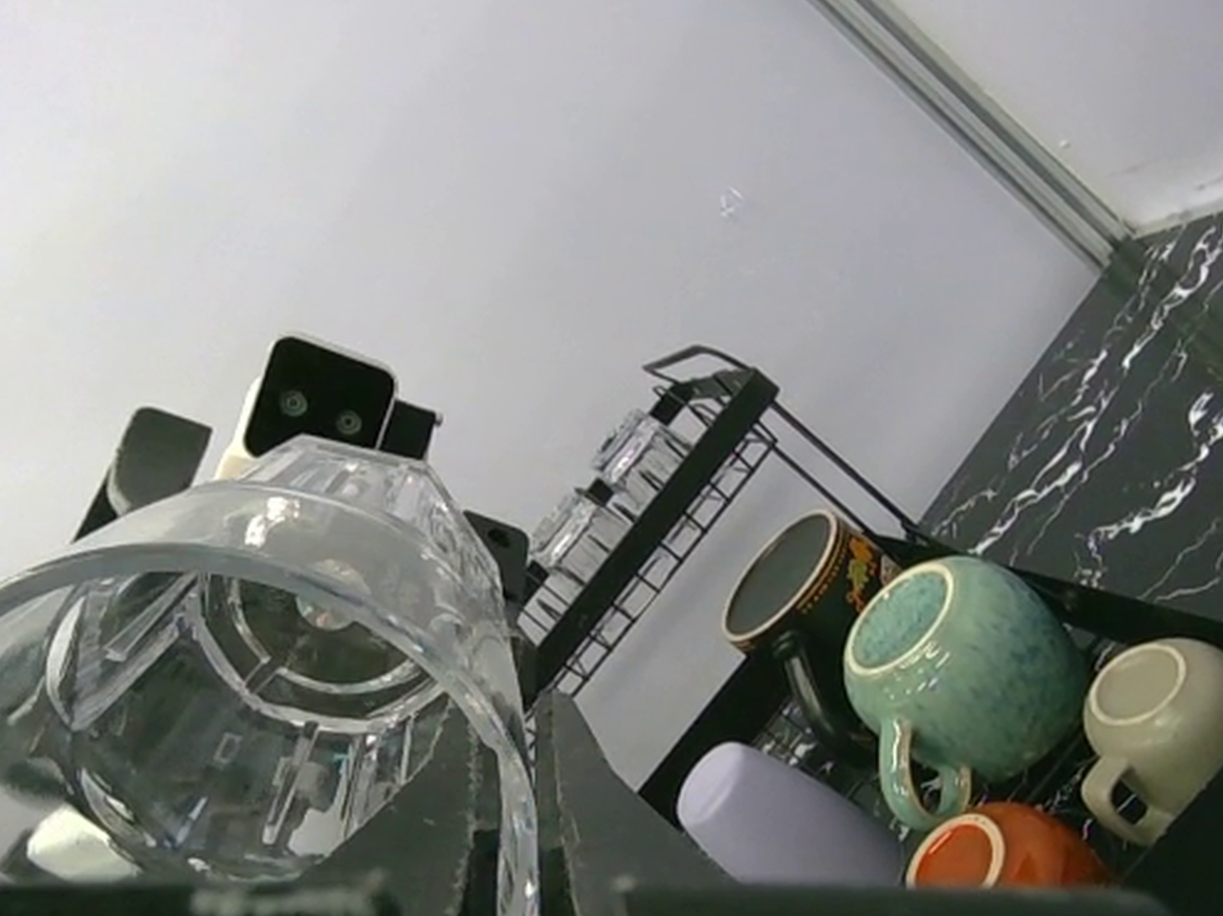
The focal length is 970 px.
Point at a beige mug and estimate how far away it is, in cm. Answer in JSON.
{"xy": [1174, 706], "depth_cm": 35.9}
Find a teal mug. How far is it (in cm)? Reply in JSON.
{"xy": [964, 674], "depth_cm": 45.4}
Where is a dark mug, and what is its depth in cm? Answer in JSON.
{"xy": [795, 607], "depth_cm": 54.9}
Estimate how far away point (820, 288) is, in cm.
82.9
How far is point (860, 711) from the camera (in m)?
0.497
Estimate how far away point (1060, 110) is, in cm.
77.2
